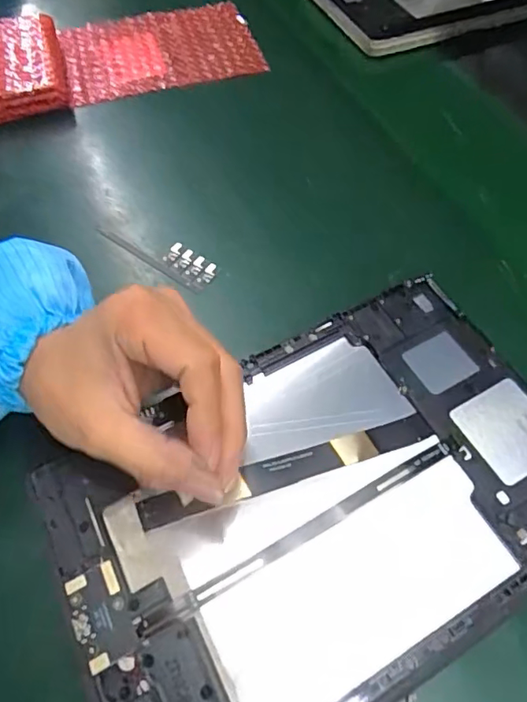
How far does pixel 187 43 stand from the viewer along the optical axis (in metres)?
0.474

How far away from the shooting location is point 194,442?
0.691 ft

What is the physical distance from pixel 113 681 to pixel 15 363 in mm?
135

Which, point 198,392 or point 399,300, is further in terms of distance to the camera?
point 399,300

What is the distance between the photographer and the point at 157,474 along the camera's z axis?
215 mm

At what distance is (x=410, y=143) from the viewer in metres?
0.432

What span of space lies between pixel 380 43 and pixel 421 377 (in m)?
0.364

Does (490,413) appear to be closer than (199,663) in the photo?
No

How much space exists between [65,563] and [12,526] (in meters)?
0.045

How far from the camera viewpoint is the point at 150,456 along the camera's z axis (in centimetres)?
21.4

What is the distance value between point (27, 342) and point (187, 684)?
15.5 centimetres

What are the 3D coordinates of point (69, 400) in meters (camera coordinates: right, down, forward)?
(-0.079, 0.019, 0.219)

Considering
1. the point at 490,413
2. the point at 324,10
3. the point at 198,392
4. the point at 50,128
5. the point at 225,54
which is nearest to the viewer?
the point at 198,392

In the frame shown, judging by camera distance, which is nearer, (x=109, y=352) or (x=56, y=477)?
(x=109, y=352)

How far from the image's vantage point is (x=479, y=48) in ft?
1.787

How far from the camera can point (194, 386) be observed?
0.680 feet

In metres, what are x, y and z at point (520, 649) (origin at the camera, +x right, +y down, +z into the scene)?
(0.112, 0.129, 0.255)

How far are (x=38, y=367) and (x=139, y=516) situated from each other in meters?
0.083

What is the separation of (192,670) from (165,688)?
0.47 inches

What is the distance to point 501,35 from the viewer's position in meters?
0.540

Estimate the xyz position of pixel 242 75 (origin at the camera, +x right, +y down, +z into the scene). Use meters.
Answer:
(-0.019, -0.246, 0.456)

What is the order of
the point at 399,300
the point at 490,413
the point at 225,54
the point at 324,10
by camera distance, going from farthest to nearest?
1. the point at 324,10
2. the point at 225,54
3. the point at 399,300
4. the point at 490,413

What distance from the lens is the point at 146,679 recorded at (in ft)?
0.735
